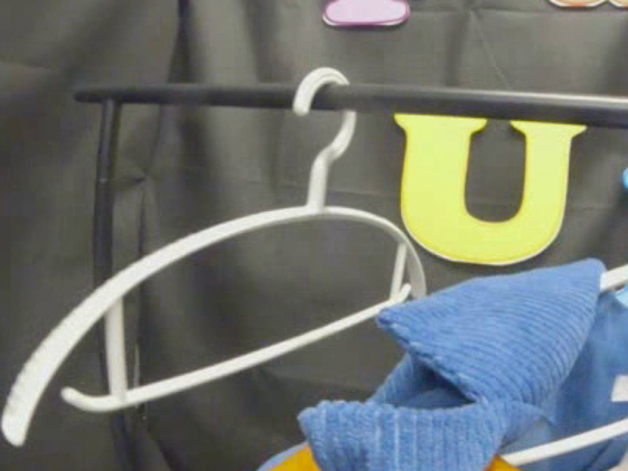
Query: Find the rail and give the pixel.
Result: <541, 104>
